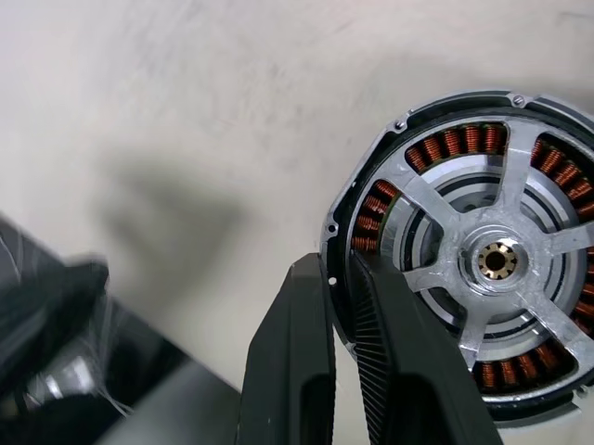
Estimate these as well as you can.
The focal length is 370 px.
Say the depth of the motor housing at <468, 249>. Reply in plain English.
9.0 cm.
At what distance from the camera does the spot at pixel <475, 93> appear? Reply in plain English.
It's 9.2 cm away.
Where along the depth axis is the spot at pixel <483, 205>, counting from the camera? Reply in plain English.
About 9.5 cm from the camera.
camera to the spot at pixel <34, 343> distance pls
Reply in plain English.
The spot at pixel <34, 343> sits about 12.4 cm away.
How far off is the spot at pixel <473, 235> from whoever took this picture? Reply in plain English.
Roughly 9.0 cm from the viewpoint.
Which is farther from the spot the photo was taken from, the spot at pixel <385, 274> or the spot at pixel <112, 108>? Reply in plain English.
The spot at pixel <112, 108>, it's more distant.
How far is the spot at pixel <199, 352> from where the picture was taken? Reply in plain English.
It's 18.0 cm away.
